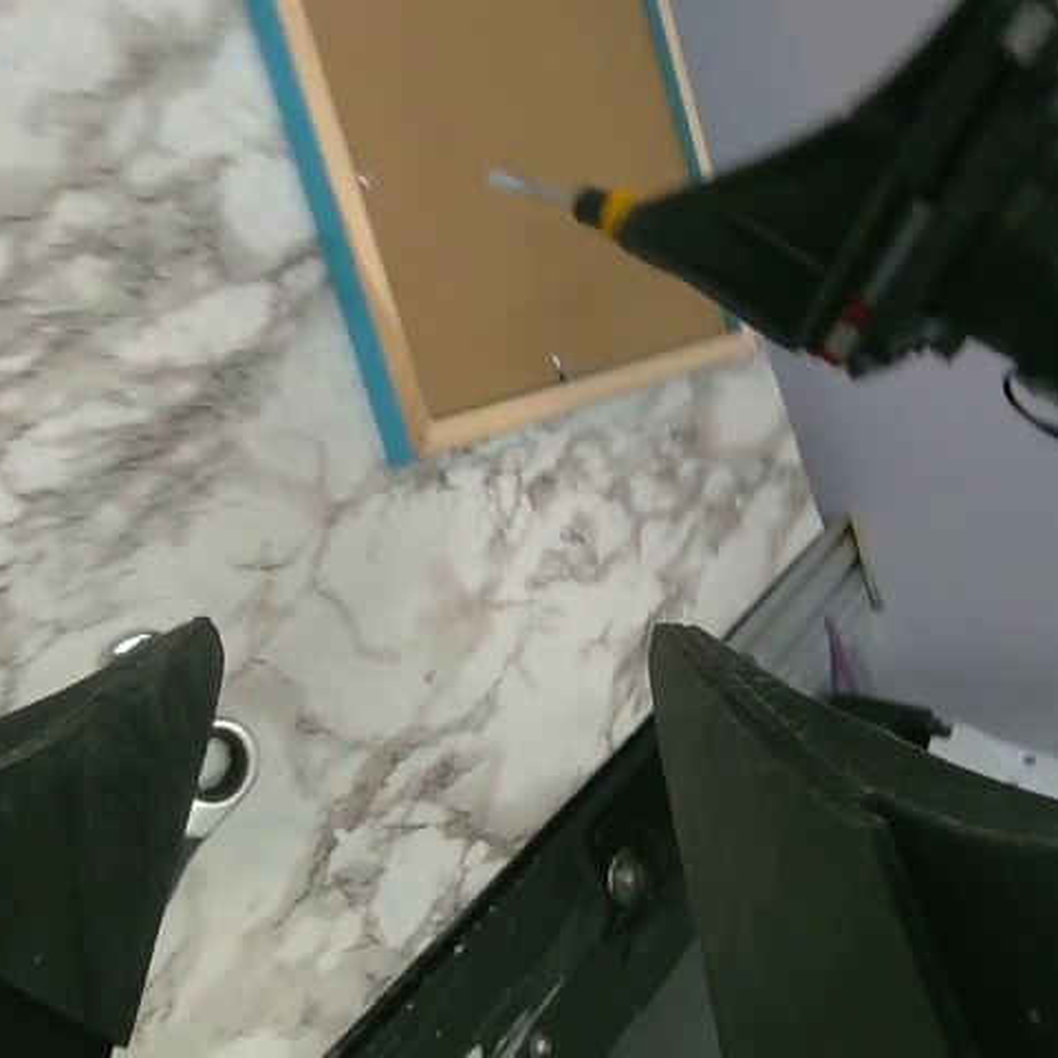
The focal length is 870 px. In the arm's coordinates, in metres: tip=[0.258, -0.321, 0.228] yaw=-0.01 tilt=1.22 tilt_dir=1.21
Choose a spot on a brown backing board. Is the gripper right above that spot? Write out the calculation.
Brown backing board: pixel (450, 89)
Where the gripper would land: (51, 683)
Error right in the picture ≈ 0.159 m
Error up in the picture ≈ 0.310 m
Picture right, in the arm's axes = (cos(yaw), sin(yaw)) = (cos(-0.01), sin(-0.01)) = (1.000, -0.010)
Picture up, in the arm's axes = (-sin(yaw), cos(yaw)) = (0.010, 1.000)
Move = error right × picture right + error up × picture up = 0.159 × (1.000, -0.010) + 0.310 × (0.010, 1.000) = (0.162, 0.308) m
Goal = tip + move = (0.258, -0.321) + (0.162, 0.308) = (0.420, -0.013) m
Length of the move = √(0.162² + 0.308²) = 0.348 m
Lined up (within 0.02 m)? 0.348 ≥ 0.02, so no
